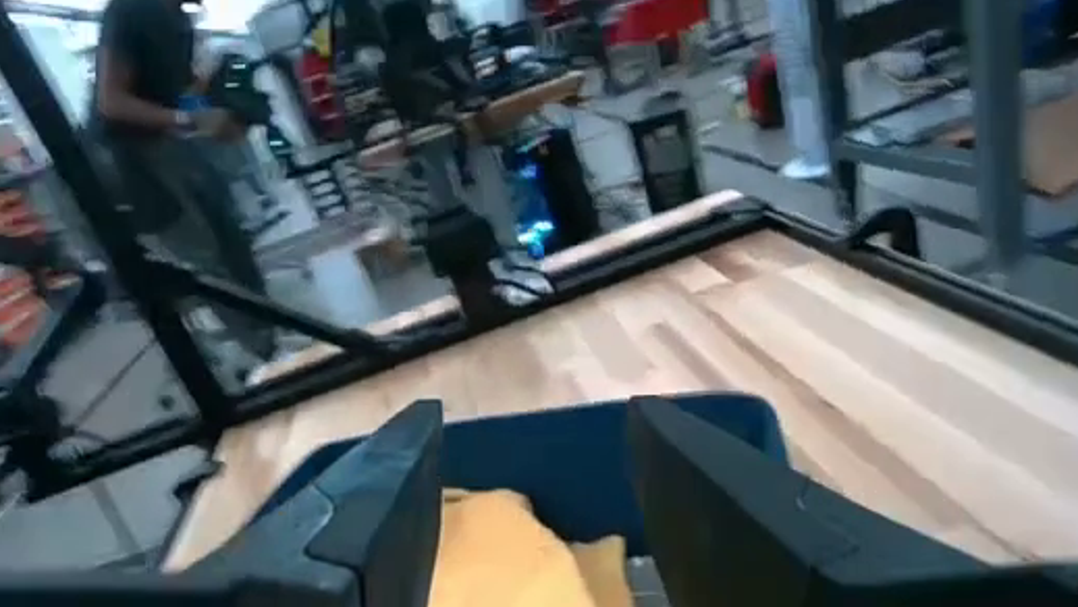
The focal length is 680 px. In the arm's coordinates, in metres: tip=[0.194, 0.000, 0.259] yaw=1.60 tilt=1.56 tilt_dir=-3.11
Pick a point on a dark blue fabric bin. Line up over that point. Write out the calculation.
Dark blue fabric bin: pixel (549, 454)
Spot straight below the gripper: below the image
Error right in the image ≈ -0.021 m
Error up in the image ≈ 0.239 m
Image right, in the arm's axes = (cos(yaw), sin(yaw)) = (cos(1.60), sin(1.60)) = (-0.029, 1.000)
Image up, in the arm's axes = (-sin(yaw), cos(yaw)) = (-1.000, -0.029)
Move = error right × image right + error up × image up = -0.021 × (-0.029, 1.000) + 0.239 × (-1.000, -0.029) = (-0.238, -0.028) m
Target = tip + move = (0.194, 0.000) + (-0.238, -0.028) = (-0.044, -0.028) m
Distance to move = √((-0.238)² + (-0.028)²) = 0.240 m
Already lined up (within 0.02 m)? 0.240 ≥ 0.02, so no
